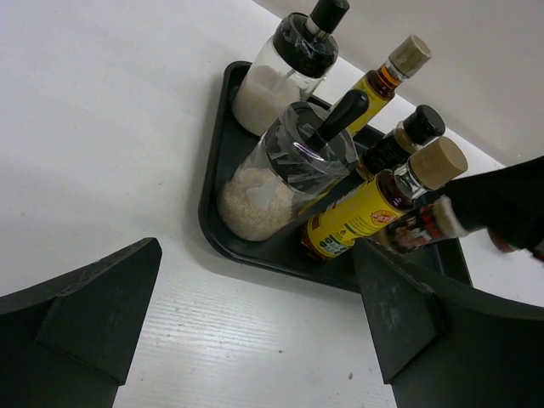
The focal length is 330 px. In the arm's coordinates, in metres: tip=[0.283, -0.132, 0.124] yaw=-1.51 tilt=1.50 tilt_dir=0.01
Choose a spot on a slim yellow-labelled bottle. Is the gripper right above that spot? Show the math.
Slim yellow-labelled bottle: pixel (386, 197)
Spot straight below the gripper: (174, 311)
Gap right in the picture ≈ 0.112 m
Gap up in the picture ≈ 0.072 m
Picture right, in the arm's axes = (cos(yaw), sin(yaw)) = (cos(-1.51), sin(-1.51)) = (0.061, -0.998)
Picture up, in the arm's axes = (-sin(yaw), cos(yaw)) = (0.998, 0.061)
Move = gap right · picture right + gap up · picture up = 0.112 · (0.061, -0.998) + 0.072 · (0.998, 0.061) = (0.079, -0.107) m
Target = tip + move = (0.283, -0.132) + (0.079, -0.107) = (0.362, -0.239) m
Length of the move = √(0.079² + (-0.107)²) = 0.133 m
Lined up (within 0.02 m)? 0.133 ≥ 0.02, so no
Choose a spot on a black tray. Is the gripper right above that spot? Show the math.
Black tray: pixel (280, 254)
Spot straight below the gripper: (174, 311)
Gap right in the picture ≈ 0.087 m
Gap up in the picture ≈ 0.064 m
Picture right, in the arm's axes = (cos(yaw), sin(yaw)) = (cos(-1.51), sin(-1.51)) = (0.061, -0.998)
Picture up, in the arm's axes = (-sin(yaw), cos(yaw)) = (0.998, 0.061)
Move = gap right · picture right + gap up · picture up = 0.087 · (0.061, -0.998) + 0.064 · (0.998, 0.061) = (0.069, -0.083) m
Target = tip + move = (0.283, -0.132) + (0.069, -0.083) = (0.352, -0.215) m
Length of the move = √(0.069² + (-0.083)²) = 0.108 m
Lined up (within 0.02 m)? 0.108 ≥ 0.02, so no
